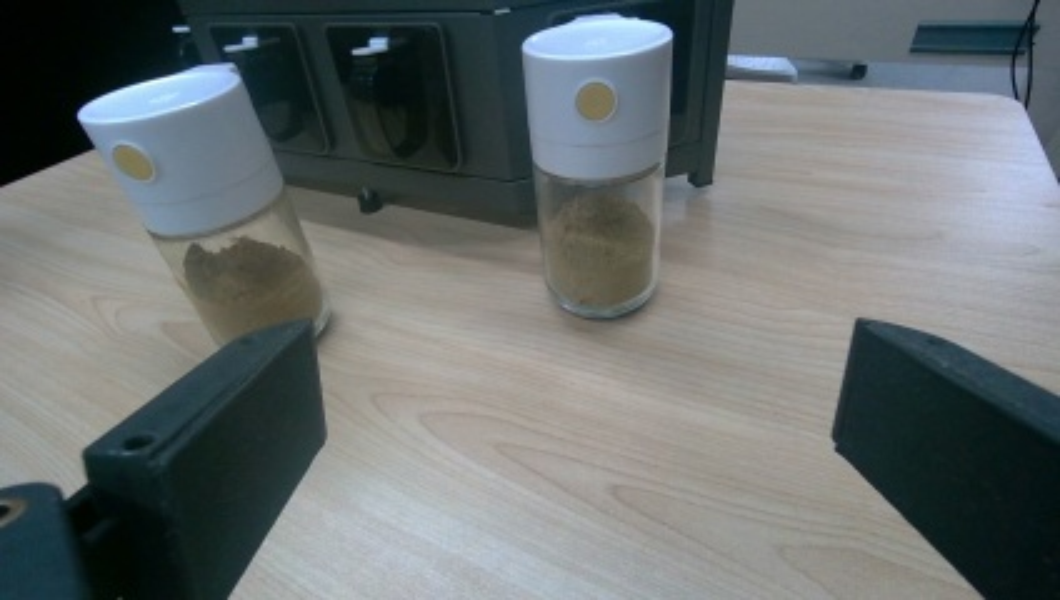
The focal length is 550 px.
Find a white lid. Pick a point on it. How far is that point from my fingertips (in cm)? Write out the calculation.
Where the fingertips would meet: pixel (572, 331), depth ≈ 11.2 cm
White lid: pixel (173, 131), depth ≈ 19.5 cm
Forward = object depth − fingertip depth = 19.5 − 11.2 = 8.3 cm
Right of the fingertips ≈ -13.7 cm
Down from the fingertips ≈ -6.8 cm
Total distance = √(forward² + right² + down²) = √(8.3² + (-13.7)² + (-6.8)²) = 17.4 cm
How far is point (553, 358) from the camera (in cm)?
25.3
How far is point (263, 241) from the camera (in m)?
0.234
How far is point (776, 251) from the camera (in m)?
0.303
